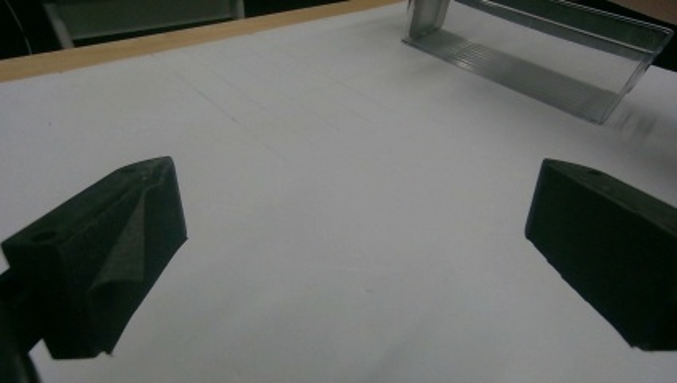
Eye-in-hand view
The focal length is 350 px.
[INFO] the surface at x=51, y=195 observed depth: 21 cm.
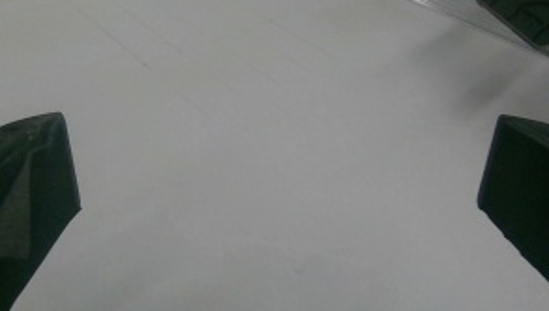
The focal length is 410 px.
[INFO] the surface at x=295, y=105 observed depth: 27 cm.
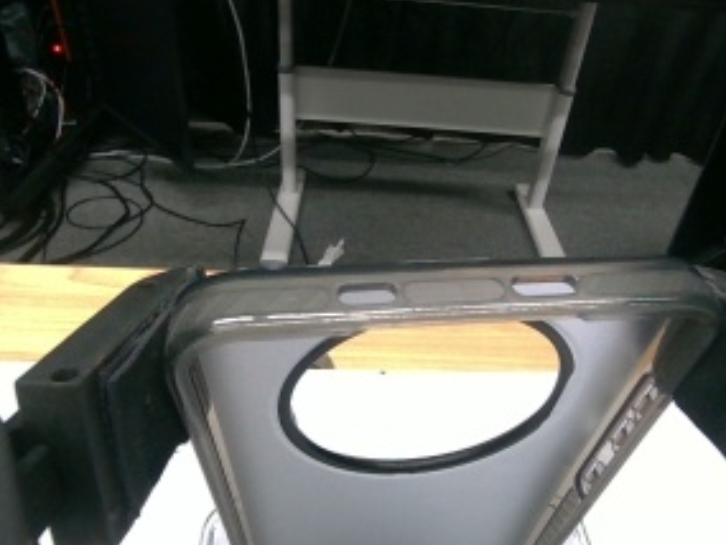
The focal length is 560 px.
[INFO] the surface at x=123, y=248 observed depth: 151 cm.
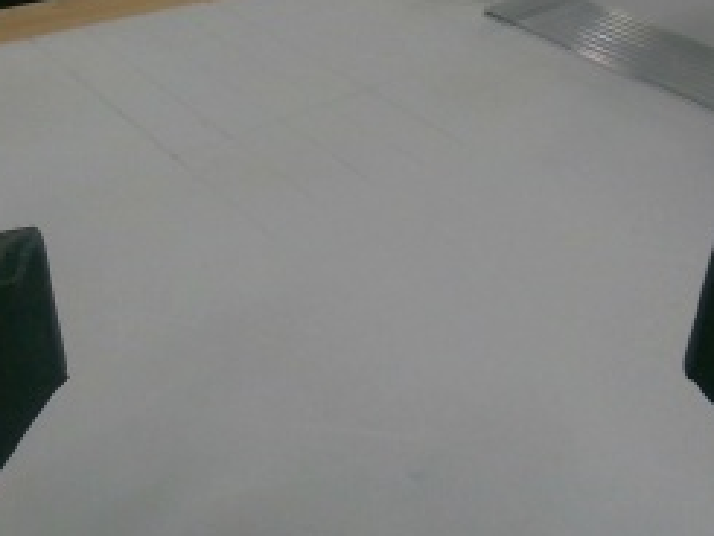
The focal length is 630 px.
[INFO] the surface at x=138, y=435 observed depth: 18 cm.
